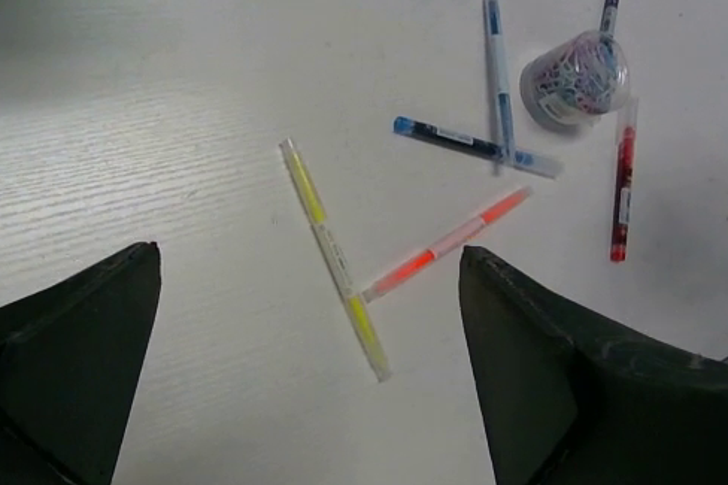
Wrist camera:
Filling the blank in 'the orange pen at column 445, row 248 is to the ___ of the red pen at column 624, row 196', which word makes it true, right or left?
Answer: left
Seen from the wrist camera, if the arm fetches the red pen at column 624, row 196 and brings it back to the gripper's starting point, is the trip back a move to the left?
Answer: yes
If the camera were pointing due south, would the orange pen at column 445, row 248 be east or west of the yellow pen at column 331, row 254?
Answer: west
